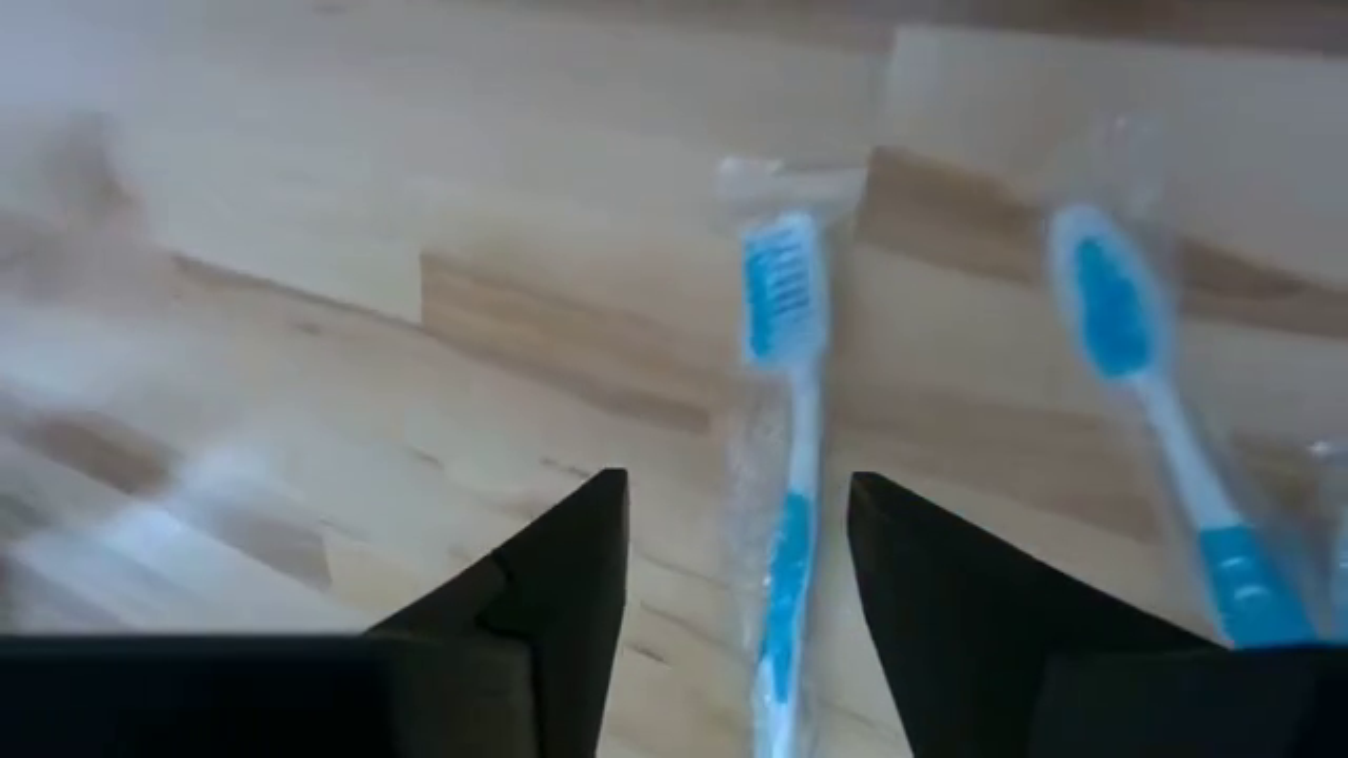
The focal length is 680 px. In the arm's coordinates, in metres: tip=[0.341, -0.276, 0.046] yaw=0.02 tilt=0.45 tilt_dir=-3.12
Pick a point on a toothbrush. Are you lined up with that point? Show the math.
Toothbrush: pixel (1117, 308)
Where the gripper would land: (825, 387)
Gap right in the image ≈ 0.053 m
Gap up in the image ≈ 0.025 m
Image right, in the arm's axes = (cos(yaw), sin(yaw)) = (cos(0.02), sin(0.02)) = (1.000, 0.020)
Image up, in the arm's axes = (-sin(yaw), cos(yaw)) = (-0.020, 1.000)
Move = gap right · image right + gap up · image up = 0.053 · (1.000, 0.020) + 0.025 · (-0.020, 1.000) = (0.052, 0.026) m
New position = tip + move = (0.341, -0.276) + (0.052, 0.026) = (0.393, -0.250) m
Length of the move = √(0.052² + 0.026²) = 0.058 m
Lined up (within 0.02 m)? 0.058 ≥ 0.02, so no
